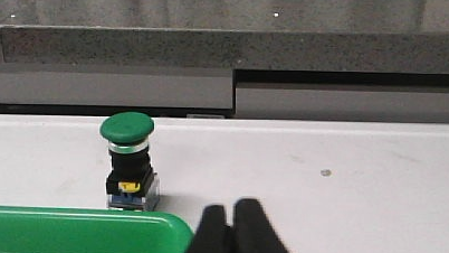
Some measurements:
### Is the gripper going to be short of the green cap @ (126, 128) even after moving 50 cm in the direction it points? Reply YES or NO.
NO

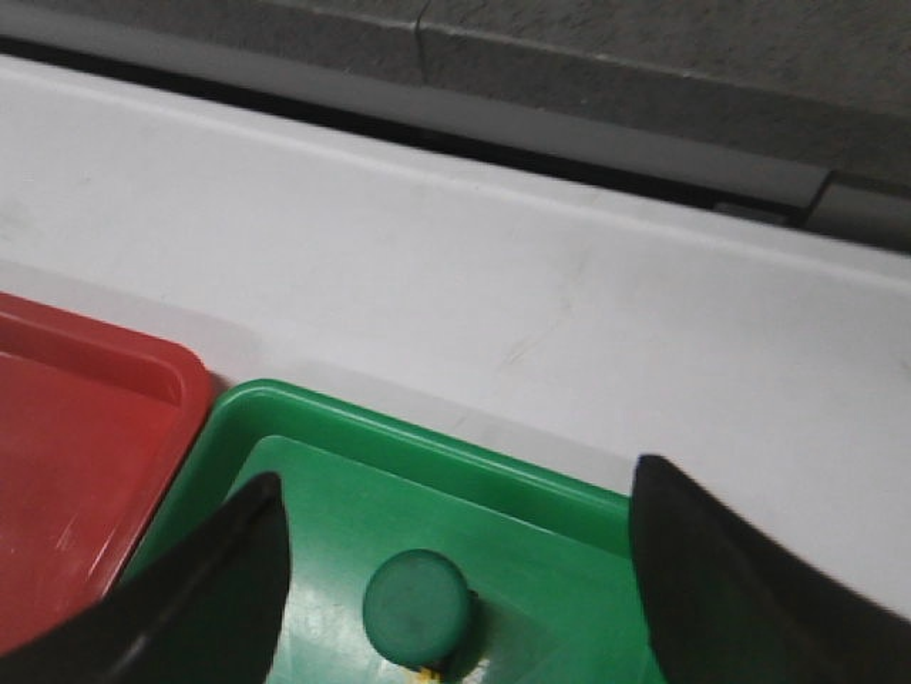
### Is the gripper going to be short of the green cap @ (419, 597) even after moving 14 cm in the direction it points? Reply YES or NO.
NO

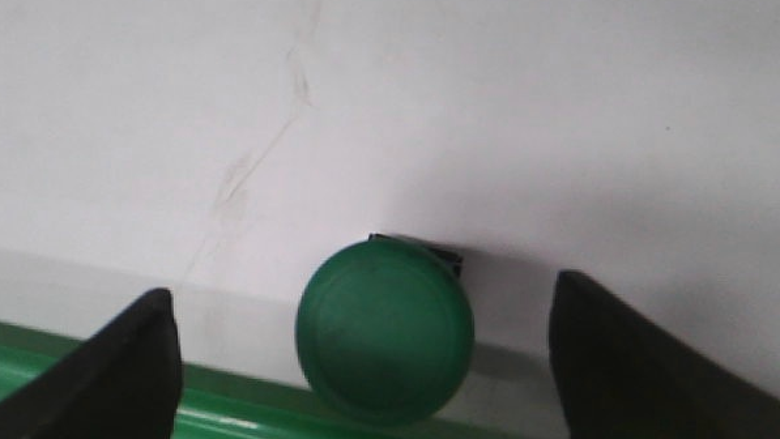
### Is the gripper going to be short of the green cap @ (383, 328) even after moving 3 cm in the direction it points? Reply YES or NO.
NO

